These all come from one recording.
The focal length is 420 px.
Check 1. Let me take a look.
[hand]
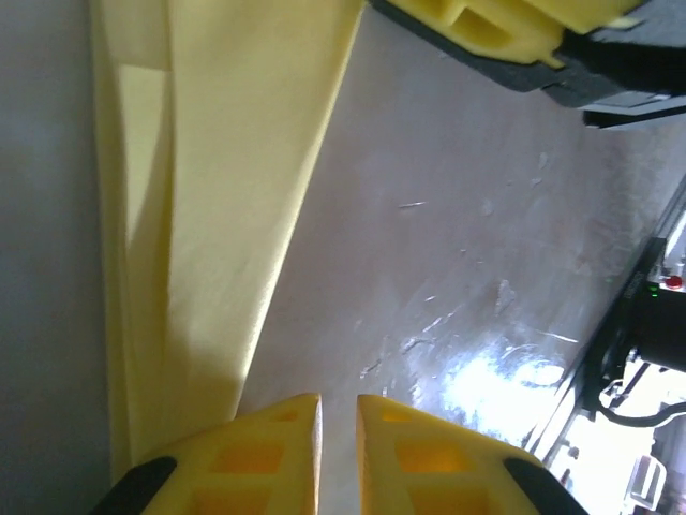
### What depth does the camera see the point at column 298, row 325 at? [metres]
0.091

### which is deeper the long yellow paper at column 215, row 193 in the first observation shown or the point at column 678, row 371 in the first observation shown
point at column 678, row 371 in the first observation shown

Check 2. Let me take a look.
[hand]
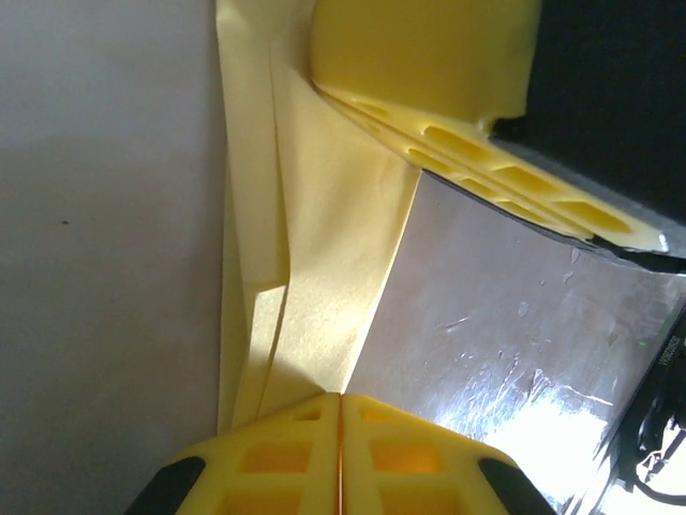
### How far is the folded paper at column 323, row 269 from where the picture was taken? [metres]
0.086

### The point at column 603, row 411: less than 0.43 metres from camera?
yes

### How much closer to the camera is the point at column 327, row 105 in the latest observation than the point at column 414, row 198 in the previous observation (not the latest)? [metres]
0.032

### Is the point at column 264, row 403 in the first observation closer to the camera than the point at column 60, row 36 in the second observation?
no

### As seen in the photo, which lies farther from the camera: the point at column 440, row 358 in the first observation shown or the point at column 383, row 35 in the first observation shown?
point at column 440, row 358 in the first observation shown

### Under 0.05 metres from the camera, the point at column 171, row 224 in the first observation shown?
no

